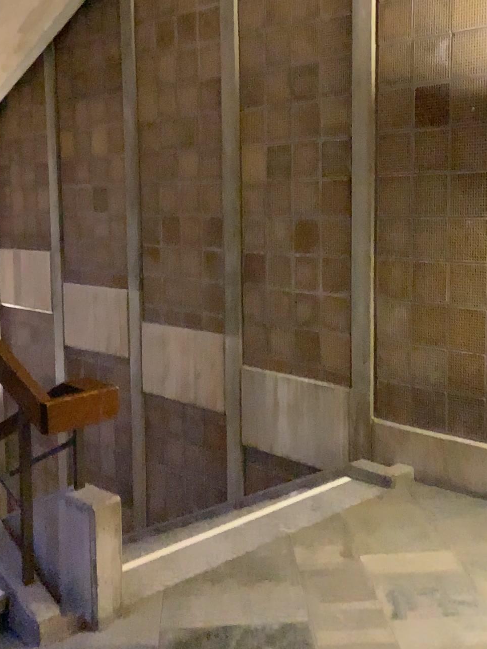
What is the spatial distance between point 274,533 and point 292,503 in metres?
0.39

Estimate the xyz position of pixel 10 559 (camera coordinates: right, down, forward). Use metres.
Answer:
(-0.95, 0.96, 3.38)

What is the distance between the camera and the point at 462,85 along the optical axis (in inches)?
171

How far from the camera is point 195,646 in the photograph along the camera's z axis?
10.2 feet

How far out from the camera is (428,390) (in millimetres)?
4771

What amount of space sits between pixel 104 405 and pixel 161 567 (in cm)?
90

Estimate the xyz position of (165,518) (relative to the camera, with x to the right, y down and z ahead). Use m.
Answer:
(-0.48, 1.19, 5.05)

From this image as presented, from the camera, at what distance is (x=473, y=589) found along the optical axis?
11.4 feet

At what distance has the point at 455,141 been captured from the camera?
4.43m

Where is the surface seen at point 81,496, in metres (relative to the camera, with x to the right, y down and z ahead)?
(-0.64, 0.68, 3.28)

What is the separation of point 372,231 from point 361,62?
1036 mm

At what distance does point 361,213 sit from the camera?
4.91m

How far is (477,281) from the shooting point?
14.6 ft

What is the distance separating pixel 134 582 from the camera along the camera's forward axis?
3.54m

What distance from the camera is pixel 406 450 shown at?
4.93 metres
